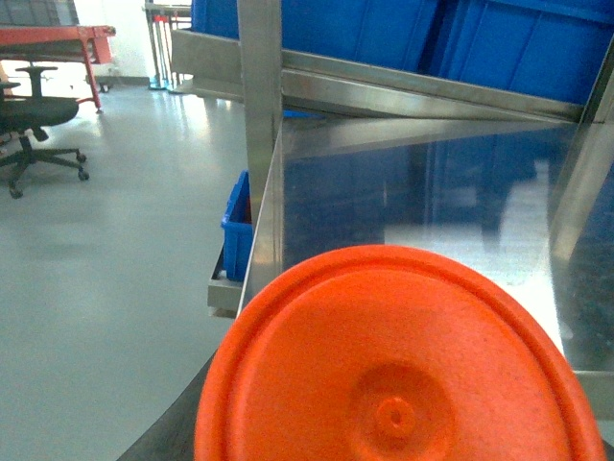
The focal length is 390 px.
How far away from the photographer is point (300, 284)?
76mm

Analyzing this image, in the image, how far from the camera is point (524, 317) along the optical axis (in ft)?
0.235

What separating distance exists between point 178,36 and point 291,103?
0.215m

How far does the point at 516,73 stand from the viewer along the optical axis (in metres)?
0.731

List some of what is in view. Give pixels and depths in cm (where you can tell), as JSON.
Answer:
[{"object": "round orange disc", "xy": [398, 360], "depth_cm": 7.0}, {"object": "office chair", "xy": [34, 119]}]

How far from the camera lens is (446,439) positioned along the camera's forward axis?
0.064 metres

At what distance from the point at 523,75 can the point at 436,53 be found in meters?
0.173

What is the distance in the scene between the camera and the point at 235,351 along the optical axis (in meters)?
0.073

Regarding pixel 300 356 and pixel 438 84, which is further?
pixel 438 84

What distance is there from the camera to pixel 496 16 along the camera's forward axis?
0.678 metres

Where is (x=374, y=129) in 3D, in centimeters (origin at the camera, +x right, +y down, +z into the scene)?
(10.0, -18.1, 62.6)

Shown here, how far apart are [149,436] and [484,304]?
0.226ft

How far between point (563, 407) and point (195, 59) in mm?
737

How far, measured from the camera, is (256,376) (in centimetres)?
7.0

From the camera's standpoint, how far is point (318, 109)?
2.275 feet

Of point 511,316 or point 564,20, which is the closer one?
point 511,316

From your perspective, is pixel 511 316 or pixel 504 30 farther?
pixel 504 30

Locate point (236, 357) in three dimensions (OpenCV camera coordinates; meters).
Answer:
(-0.014, 0.022, 0.072)
